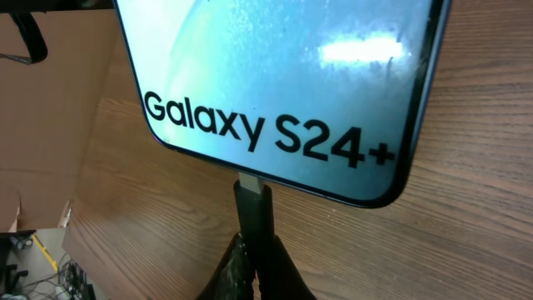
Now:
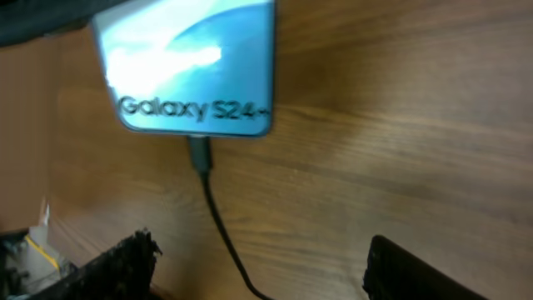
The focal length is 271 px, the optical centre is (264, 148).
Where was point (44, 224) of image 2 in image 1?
[63, 227]
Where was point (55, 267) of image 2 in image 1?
[55, 271]
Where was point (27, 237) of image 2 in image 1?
[34, 236]
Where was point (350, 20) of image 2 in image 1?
hidden
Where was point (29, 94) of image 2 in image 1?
[76, 100]
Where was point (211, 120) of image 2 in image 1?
moved
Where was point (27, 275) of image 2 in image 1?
[25, 274]
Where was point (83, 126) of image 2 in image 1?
[120, 136]
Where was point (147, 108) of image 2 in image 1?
moved
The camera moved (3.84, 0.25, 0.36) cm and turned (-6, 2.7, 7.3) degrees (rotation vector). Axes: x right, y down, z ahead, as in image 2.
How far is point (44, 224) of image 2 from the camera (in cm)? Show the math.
In image 1: (63, 227)
Lens distortion: small
With the camera's turn undone = (63, 227) rotated by (6, -2.7, -7.3) degrees = (59, 225)
Parallax in x = 59 - 44 = 15 px
Pixels from centre = 59 - 264 = -205 px
Depth = (focal length * move right - pixels from centre * move ahead) / parallax = (271 * 3.84 - (-205) * 0.36) / 15 = (1040.64 - (-73.8)) / 15 = 1114.44 / 15 = 74.3 cm
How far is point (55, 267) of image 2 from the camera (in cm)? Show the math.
In image 1: (55, 271)
Lens distortion: small
With the camera's turn undone = (55, 271) rotated by (6, -2.7, -7.3) degrees = (60, 268)
Parallax in x = 60 - 55 = 5 px, too small to triangulate
Estimated depth ≈ 259.8 cm
